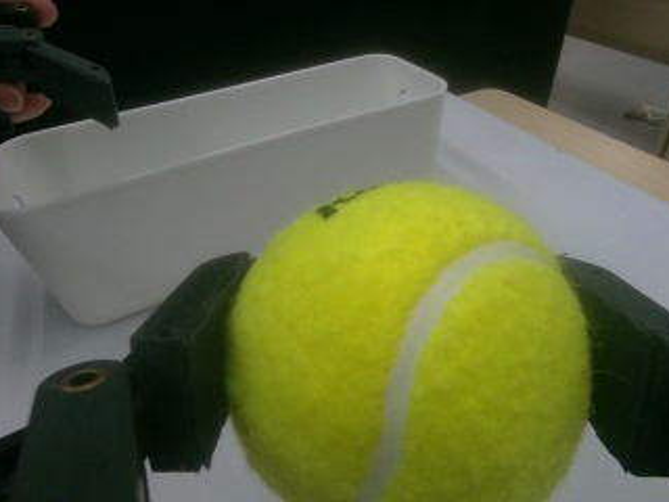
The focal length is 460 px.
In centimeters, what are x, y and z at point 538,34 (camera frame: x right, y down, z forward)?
(56.0, -59.4, 121.5)

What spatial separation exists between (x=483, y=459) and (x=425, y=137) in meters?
0.275

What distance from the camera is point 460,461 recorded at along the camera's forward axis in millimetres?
61

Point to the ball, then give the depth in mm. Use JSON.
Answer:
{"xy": [404, 346], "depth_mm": 60}

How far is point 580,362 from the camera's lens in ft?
0.232

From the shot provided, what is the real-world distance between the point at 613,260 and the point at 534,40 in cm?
115.8

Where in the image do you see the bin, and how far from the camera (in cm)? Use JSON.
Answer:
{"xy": [214, 178], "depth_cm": 25.9}

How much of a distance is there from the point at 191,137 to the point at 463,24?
1053mm

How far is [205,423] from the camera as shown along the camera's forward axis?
71 mm

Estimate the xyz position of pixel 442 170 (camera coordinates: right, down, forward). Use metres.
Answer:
(0.096, -0.071, 0.400)

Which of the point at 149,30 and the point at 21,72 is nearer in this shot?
the point at 21,72

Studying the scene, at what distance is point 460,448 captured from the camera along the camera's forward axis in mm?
60

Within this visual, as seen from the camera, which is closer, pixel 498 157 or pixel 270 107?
pixel 270 107

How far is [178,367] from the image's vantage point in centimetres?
6.5

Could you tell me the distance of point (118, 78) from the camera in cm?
85.5

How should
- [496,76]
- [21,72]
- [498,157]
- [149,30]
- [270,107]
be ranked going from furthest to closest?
1. [496,76]
2. [149,30]
3. [498,157]
4. [270,107]
5. [21,72]

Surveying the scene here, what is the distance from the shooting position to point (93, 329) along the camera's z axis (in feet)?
0.953

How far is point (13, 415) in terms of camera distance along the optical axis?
0.814ft

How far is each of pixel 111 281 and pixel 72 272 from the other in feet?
0.069
